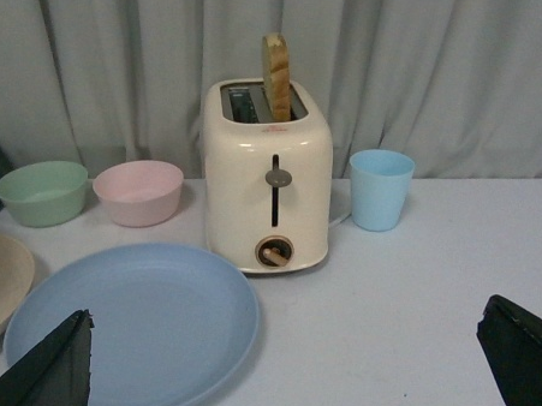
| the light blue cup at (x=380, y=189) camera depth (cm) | 57.3 |
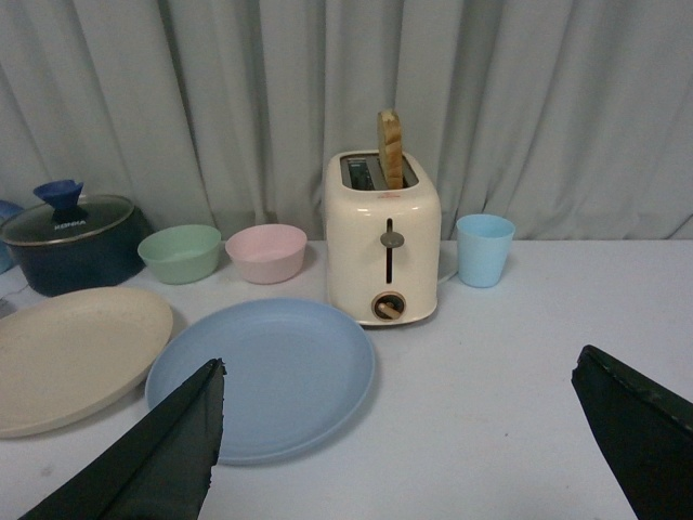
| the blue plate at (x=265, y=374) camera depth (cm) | 45.5 |
